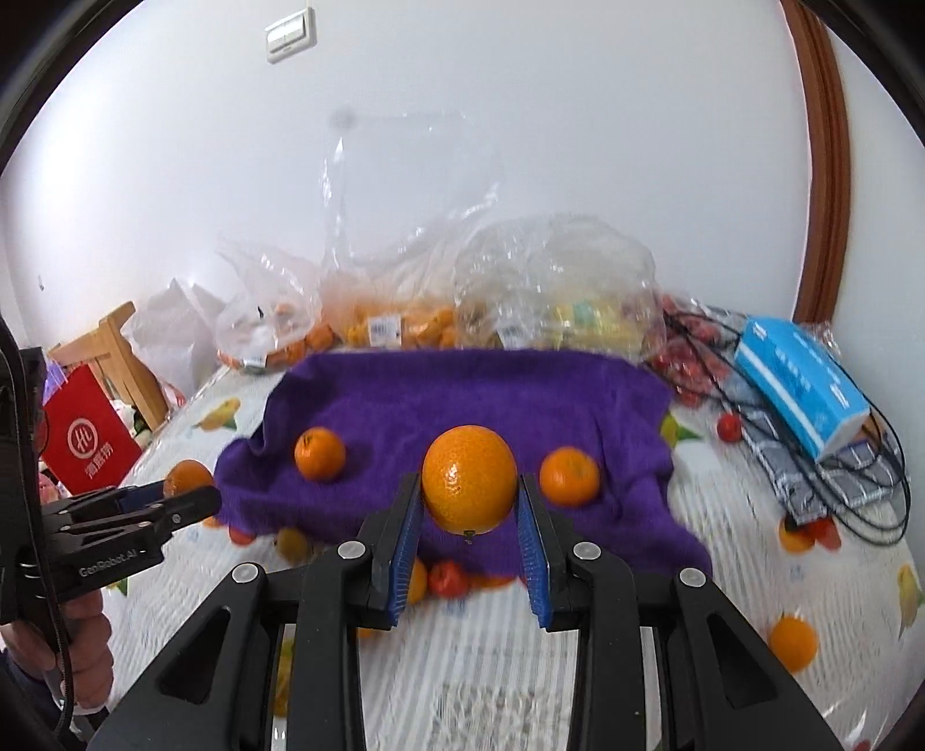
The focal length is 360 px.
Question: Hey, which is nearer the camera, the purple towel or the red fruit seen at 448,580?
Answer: the red fruit

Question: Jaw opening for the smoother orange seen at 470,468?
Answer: 31 mm

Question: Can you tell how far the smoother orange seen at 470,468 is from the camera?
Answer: 105 mm

